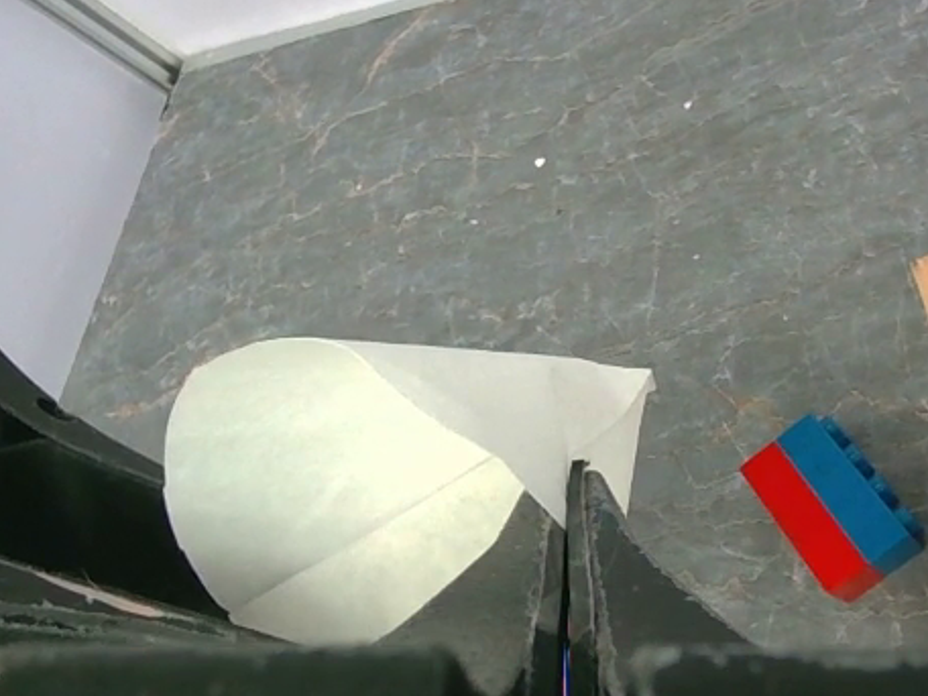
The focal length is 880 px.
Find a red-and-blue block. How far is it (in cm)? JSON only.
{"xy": [853, 534], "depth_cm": 33.5}
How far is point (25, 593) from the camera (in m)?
0.15
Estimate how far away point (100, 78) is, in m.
0.84
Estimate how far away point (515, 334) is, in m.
0.50
